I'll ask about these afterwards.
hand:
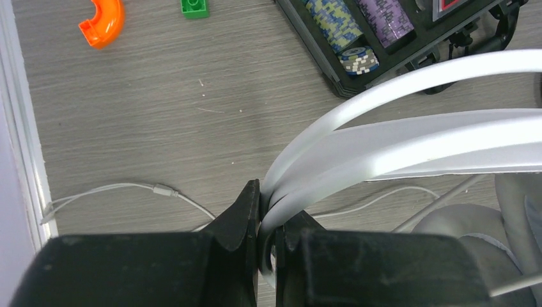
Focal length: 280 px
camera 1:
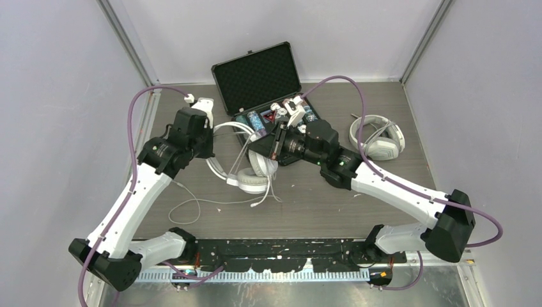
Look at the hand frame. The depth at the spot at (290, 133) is 38.5 centimetres.
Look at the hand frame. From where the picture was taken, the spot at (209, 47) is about 37.9 centimetres away.
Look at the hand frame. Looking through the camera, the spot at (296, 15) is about 32.5 centimetres away.
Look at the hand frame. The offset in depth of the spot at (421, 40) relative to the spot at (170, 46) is -5.7 centimetres.
